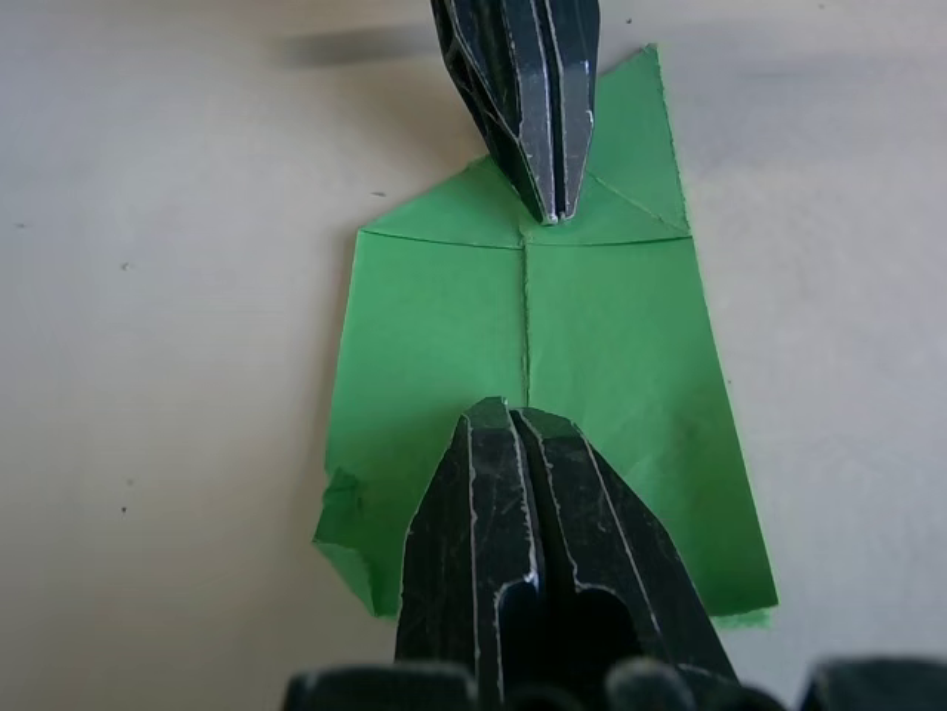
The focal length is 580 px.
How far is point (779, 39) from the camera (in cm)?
14.9
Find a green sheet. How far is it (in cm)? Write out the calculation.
Pixel: (577, 319)
Edges: (332, 410), (709, 327)
Apparent size = sqrt((709 - 332)^2 + (410 - 327)^2) = 386 px
Actual size ≈ 7.3 cm
Depth = focal length * actual size / apparent size = 580 * 7.3 / 386 = 11.0 cm
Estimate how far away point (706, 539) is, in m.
0.092
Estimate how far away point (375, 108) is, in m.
0.139
